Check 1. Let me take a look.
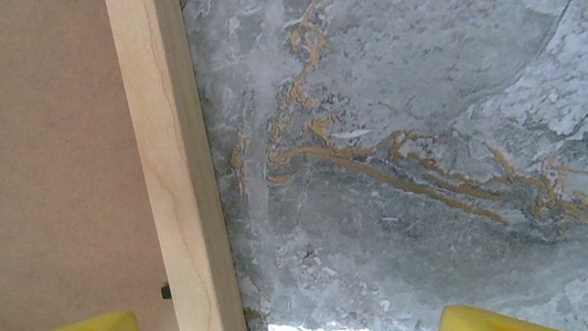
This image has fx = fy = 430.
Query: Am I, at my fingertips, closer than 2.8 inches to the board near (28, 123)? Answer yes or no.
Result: No.
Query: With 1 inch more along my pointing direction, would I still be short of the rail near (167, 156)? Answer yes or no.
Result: Yes.
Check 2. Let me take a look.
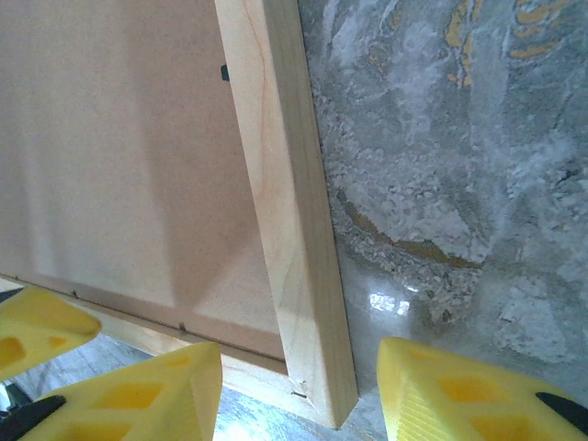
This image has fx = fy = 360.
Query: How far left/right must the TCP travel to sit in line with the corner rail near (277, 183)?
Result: Left 0.2 inches.
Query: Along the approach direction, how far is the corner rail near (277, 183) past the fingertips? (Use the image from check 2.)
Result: 0.9 inches.
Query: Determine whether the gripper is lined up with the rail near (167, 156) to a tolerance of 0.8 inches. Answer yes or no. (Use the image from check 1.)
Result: No.
